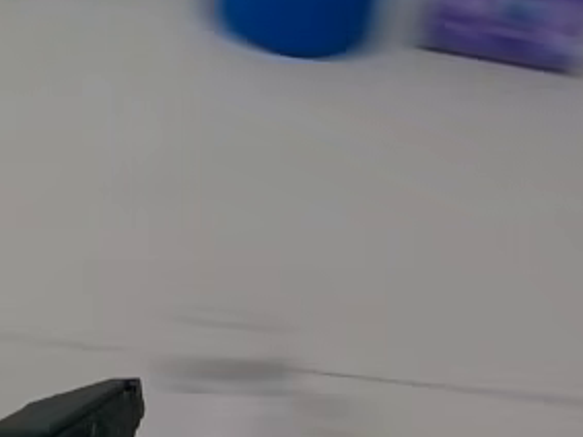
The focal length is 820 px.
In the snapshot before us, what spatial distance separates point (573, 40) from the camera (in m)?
0.58

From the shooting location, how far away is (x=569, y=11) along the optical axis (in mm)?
568

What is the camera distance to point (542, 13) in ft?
1.87

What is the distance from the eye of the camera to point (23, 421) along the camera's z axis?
0.08 meters

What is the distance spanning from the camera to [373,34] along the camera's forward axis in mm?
584

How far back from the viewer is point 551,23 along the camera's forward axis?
573 mm

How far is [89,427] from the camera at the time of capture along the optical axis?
85 mm
